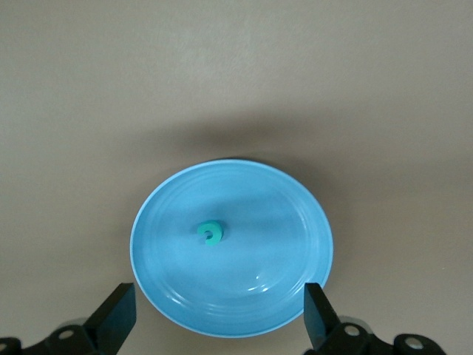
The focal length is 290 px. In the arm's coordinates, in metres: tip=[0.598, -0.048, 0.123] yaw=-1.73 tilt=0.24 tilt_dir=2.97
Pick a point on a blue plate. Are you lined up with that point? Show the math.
Blue plate: at (235, 288)
Going straight down, the gripper lands at: (228, 203)
Error right in the image ≈ 0.006 m
Error up in the image ≈ -0.097 m
Image right, in the arm's axes = (cos(yaw), sin(yaw)) = (cos(-1.73), sin(-1.73)) = (-0.159, -0.987)
Image up, in the arm's axes = (-sin(yaw), cos(yaw)) = (0.987, -0.159)
Move = error right × image right + error up × image up = 0.006 × (-0.159, -0.987) + (-0.097) × (0.987, -0.159) = (-0.097, 0.010) m
Target = tip + move = (0.598, -0.048) + (-0.097, 0.010) = (0.501, -0.038) m
Length of the move = √((-0.097)² + 0.010²) = 0.098 m
Lined up (within 0.02 m)? 0.098 ≥ 0.02, so no
